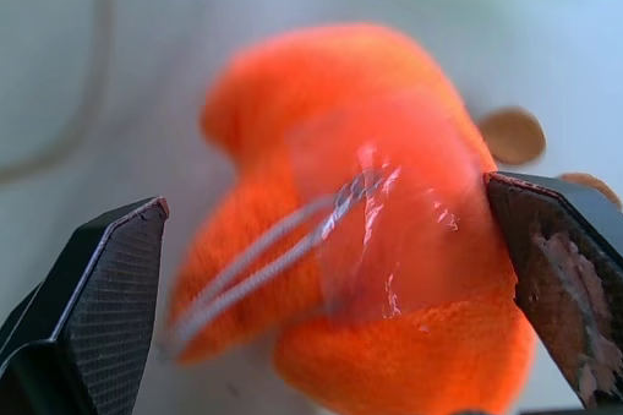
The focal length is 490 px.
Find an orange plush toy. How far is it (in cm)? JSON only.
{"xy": [397, 317], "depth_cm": 9.1}
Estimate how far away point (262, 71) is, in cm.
11.4
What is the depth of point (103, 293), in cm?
7.2
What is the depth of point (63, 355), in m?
0.06
